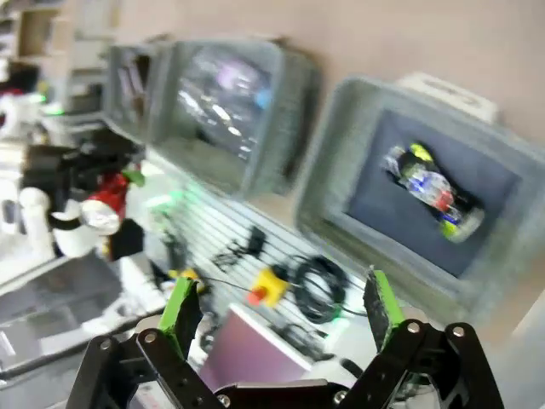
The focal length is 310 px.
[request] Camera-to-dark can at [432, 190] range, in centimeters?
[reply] 32.5 cm
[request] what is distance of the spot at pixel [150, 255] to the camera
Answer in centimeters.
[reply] 120.8 cm
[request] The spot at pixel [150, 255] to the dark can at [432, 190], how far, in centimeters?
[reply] 113.8 cm
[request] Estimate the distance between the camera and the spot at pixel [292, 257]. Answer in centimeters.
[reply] 72.8 cm
